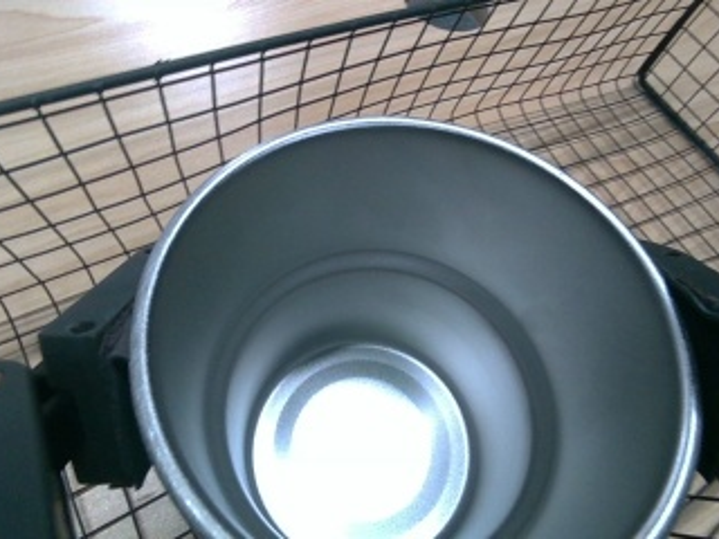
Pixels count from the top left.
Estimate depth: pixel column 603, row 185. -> 0.221 metres
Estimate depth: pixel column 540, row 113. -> 0.236 metres
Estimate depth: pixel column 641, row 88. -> 0.255 metres
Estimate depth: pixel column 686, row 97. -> 0.256 metres
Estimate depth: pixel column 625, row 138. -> 0.237 metres
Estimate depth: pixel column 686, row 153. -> 0.237 metres
